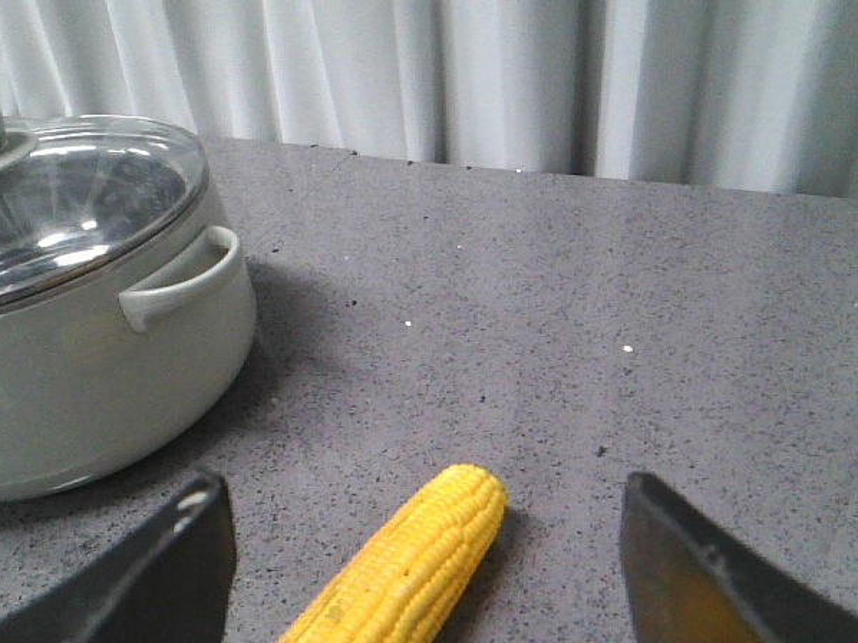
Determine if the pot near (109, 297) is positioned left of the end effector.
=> Yes
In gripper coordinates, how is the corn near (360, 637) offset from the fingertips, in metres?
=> 0.025 m left / 0.135 m down / 0.114 m forward
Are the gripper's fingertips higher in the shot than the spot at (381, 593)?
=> Yes
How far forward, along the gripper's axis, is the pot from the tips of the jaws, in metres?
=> 0.233 m
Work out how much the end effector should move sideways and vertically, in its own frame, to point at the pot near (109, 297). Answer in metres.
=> 0.153 m left / 0.036 m down
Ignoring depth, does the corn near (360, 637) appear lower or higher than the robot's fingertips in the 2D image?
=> Lower
